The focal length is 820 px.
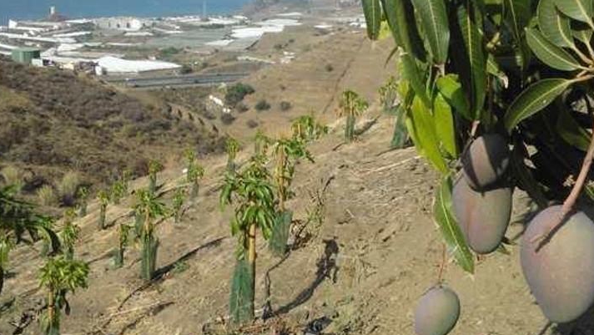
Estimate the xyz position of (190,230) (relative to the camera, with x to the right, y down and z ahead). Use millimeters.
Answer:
(-1267, 745, 9777)

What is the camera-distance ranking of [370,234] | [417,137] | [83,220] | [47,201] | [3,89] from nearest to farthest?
[417,137], [370,234], [83,220], [47,201], [3,89]

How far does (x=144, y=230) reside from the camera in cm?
822

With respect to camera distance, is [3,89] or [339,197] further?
[3,89]

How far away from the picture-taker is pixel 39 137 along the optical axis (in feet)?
71.8

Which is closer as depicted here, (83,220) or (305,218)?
(305,218)

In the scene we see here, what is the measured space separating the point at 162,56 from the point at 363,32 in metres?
26.3

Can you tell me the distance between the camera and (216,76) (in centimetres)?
5082

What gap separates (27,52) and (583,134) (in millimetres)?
38078

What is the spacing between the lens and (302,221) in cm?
749

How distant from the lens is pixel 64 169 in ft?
65.0

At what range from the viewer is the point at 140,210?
8777mm

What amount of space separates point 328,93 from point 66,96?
1106 cm

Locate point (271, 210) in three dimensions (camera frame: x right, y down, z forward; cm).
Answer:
(-20, 33, 639)

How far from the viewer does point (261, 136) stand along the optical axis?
485 inches

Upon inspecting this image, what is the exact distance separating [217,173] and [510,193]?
462 inches

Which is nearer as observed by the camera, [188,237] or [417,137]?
[417,137]

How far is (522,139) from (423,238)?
3937 mm

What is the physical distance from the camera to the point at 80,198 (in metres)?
17.5

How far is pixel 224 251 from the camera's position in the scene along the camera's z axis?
8132 millimetres

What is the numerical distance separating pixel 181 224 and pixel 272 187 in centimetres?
298

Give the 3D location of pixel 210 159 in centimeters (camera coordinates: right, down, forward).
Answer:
(-186, -18, 1768)

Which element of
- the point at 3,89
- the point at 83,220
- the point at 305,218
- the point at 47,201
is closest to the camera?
the point at 305,218
